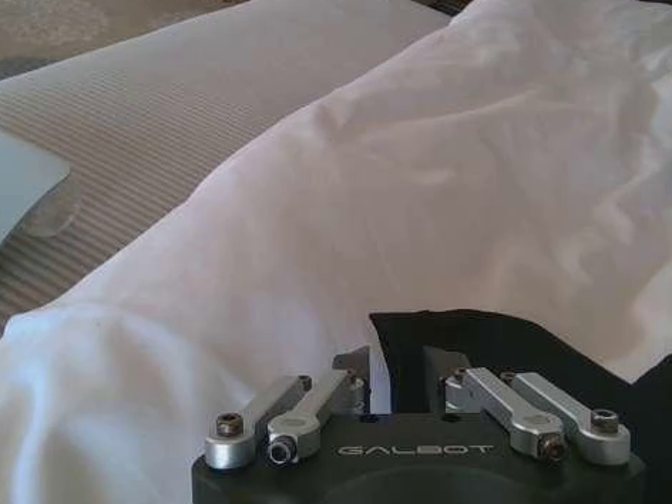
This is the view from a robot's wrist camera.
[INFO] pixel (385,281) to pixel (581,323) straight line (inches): 5.3
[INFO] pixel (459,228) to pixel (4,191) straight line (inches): 14.4
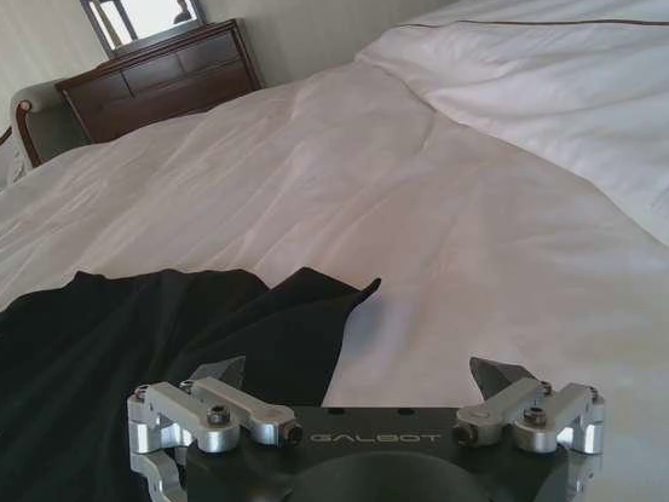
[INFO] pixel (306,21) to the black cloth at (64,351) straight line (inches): 126.3
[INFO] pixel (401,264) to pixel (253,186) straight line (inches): 13.4
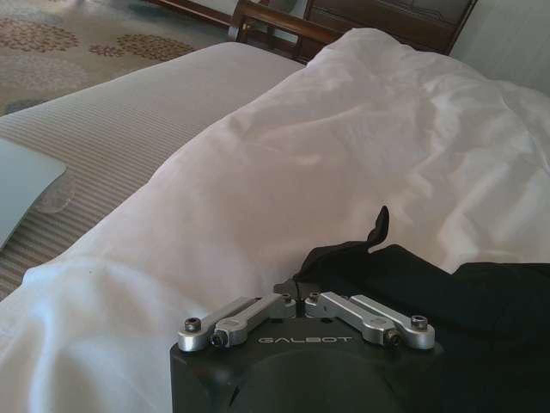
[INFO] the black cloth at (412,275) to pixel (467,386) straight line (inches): 3.1
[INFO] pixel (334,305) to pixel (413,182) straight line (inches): 12.8
